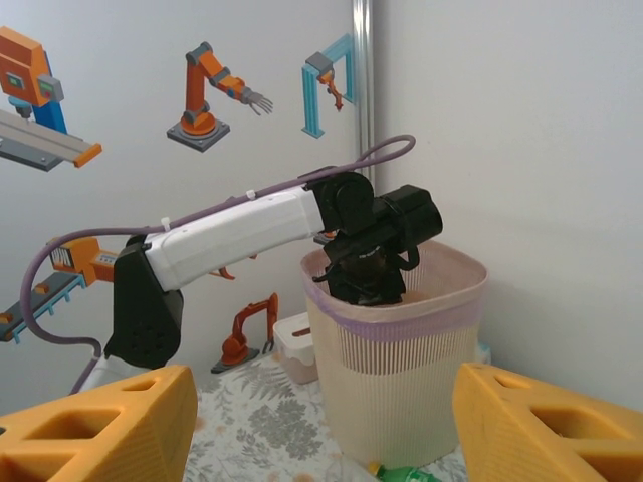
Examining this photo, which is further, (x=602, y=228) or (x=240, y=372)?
(x=240, y=372)

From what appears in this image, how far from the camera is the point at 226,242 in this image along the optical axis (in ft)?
1.330

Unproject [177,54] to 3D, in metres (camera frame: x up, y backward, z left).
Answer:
(0.339, -0.719, 0.266)

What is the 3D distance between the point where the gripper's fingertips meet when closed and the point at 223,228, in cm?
32.6

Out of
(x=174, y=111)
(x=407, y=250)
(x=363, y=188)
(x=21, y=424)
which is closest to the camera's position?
(x=21, y=424)

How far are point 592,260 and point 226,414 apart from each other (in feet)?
2.299

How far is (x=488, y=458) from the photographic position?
3.00 inches

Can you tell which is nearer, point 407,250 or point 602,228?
point 407,250

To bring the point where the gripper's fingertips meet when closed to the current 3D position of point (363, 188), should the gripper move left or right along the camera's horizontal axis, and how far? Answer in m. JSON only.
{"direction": "right", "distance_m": 0.044}

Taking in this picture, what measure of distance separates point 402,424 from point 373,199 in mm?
327

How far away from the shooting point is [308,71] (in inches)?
34.40

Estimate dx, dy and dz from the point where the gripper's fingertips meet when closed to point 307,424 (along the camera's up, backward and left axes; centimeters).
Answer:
(-29.3, -60.6, 2.7)

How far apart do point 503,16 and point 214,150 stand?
58.9 cm

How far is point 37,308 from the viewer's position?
68.8 cm

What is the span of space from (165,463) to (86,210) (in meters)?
0.737

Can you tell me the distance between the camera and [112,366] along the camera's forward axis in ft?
1.300

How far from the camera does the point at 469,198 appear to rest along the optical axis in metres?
0.839

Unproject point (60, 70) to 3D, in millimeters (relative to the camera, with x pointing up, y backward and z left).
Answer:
(272, -628, 420)

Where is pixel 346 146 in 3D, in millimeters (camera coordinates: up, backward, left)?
(233, -980, -58)

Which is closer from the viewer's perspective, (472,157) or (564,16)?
(564,16)

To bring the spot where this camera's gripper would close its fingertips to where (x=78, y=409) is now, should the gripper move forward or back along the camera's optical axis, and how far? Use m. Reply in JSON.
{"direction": "back", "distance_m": 0.023}

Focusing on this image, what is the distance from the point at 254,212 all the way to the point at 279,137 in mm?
510

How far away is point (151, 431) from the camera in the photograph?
0.072 metres

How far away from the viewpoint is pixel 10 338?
2.220 ft

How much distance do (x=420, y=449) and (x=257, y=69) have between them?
2.463 ft

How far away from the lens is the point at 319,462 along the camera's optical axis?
624 mm

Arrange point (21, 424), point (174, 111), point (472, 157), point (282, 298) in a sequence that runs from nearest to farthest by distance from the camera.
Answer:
point (21, 424)
point (174, 111)
point (472, 157)
point (282, 298)
